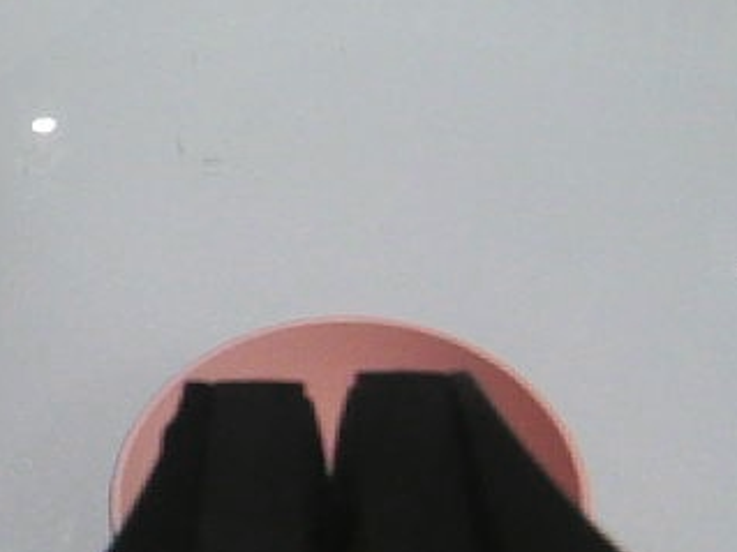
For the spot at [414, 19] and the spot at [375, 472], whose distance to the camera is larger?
the spot at [414, 19]

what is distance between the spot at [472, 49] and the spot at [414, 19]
50 mm

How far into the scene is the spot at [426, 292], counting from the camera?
489 mm

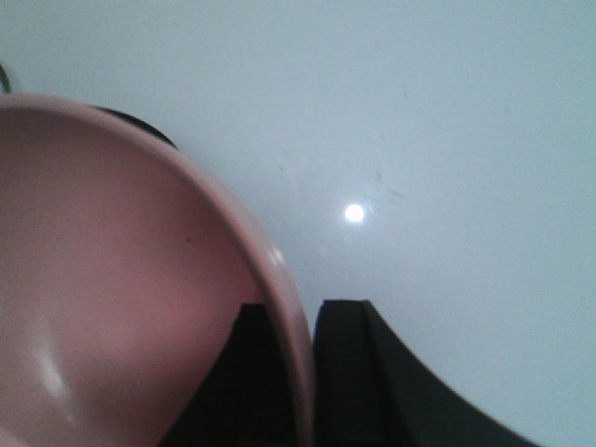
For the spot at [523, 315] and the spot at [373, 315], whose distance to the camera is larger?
the spot at [523, 315]

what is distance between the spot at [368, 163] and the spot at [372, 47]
135 mm

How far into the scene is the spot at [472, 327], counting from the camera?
304 mm

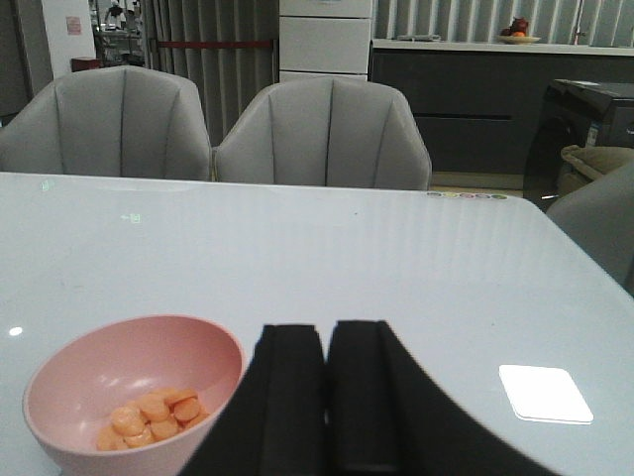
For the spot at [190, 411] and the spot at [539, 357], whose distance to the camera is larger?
the spot at [539, 357]

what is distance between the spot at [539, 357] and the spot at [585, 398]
54 mm

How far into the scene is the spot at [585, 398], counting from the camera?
393 mm

